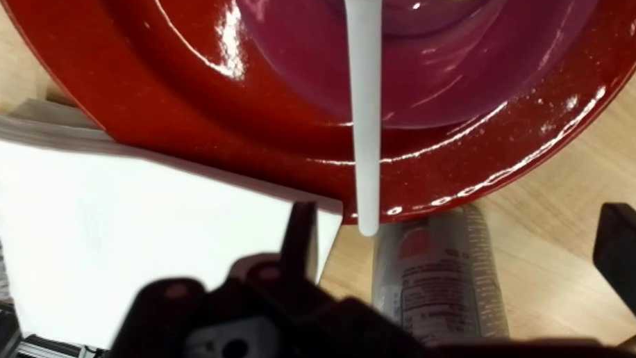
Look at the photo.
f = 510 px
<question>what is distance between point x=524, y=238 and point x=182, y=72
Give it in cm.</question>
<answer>20.4 centimeters</answer>
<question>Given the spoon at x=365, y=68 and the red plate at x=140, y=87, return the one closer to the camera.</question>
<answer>the spoon</answer>
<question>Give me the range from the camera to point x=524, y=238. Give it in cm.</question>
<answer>28.6 centimeters</answer>
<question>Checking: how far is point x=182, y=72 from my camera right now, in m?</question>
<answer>0.237 meters</answer>
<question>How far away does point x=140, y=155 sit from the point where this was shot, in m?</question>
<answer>0.243 meters</answer>
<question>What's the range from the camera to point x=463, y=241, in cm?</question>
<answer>24.3 centimeters</answer>
